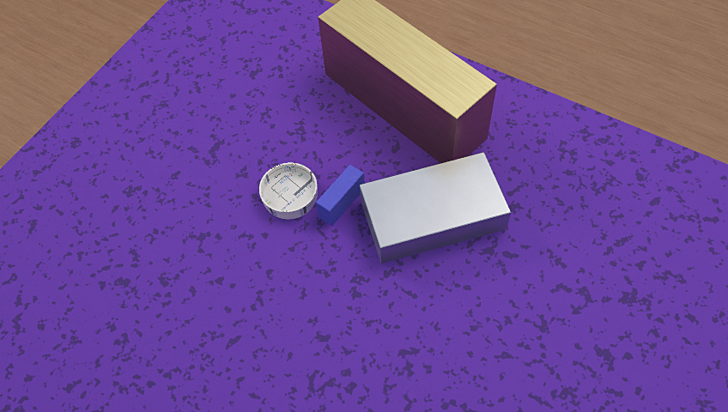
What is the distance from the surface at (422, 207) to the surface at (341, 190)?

9.4 centimeters

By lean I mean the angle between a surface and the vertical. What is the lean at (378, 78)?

0°

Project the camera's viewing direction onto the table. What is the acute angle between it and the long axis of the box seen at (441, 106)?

40°

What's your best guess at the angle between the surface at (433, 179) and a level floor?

0°

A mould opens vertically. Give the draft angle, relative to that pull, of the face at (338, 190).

90°

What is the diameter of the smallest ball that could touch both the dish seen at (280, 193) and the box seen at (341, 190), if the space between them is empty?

1.2 centimeters

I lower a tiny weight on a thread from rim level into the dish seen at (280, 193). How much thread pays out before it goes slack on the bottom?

1.5 centimeters

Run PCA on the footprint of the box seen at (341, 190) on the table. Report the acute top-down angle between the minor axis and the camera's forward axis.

53°

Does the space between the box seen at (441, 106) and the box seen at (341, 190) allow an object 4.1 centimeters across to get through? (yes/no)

Yes

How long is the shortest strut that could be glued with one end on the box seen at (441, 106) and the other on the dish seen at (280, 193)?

12.2 centimeters

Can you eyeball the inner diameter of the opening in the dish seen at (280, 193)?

6.3 centimeters

